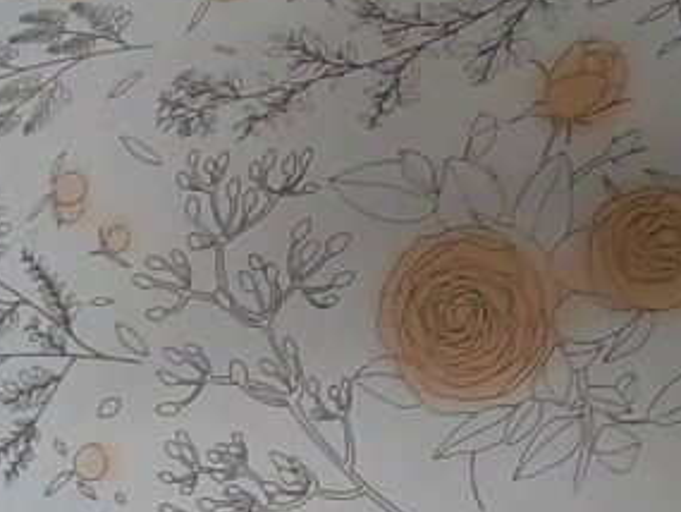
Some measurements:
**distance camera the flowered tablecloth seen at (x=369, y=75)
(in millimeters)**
219

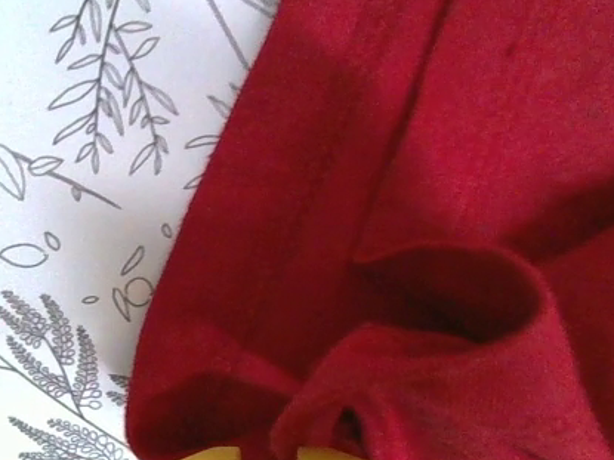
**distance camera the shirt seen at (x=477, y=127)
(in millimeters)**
132

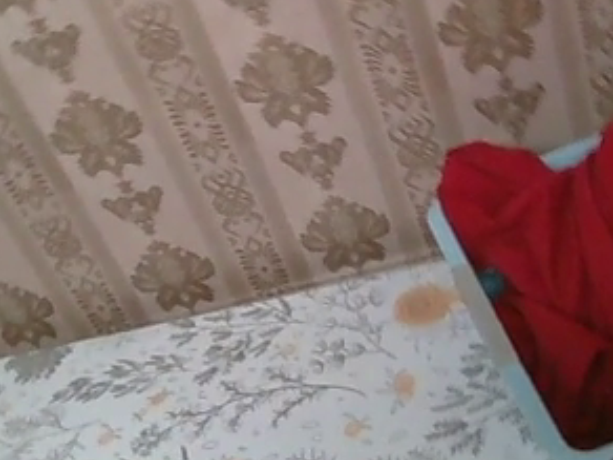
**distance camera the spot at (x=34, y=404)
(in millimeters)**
630

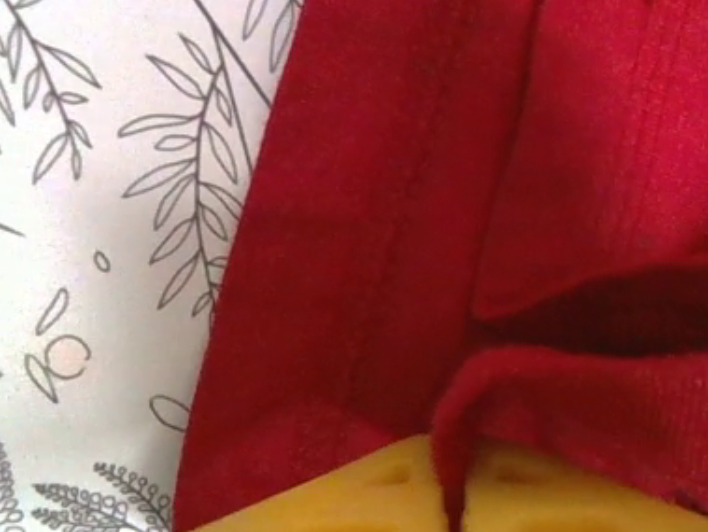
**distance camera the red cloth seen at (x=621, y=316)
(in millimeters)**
106

